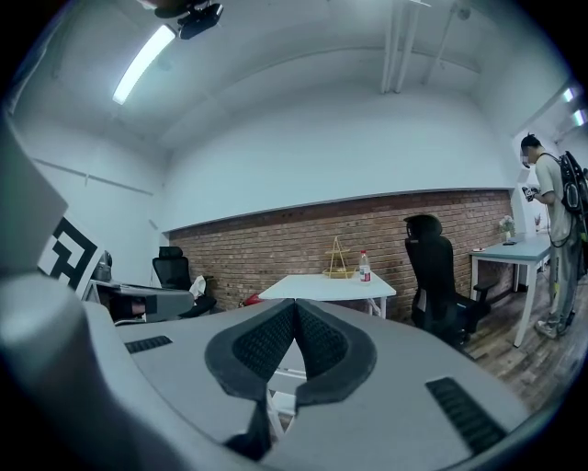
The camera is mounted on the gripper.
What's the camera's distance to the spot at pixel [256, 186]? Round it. about 1.4 metres
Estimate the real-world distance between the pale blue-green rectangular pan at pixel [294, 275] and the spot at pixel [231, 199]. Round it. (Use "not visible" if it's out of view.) not visible
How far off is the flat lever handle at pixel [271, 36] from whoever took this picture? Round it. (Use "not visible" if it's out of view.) not visible
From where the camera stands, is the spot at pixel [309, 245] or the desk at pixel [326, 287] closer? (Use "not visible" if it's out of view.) the desk at pixel [326, 287]
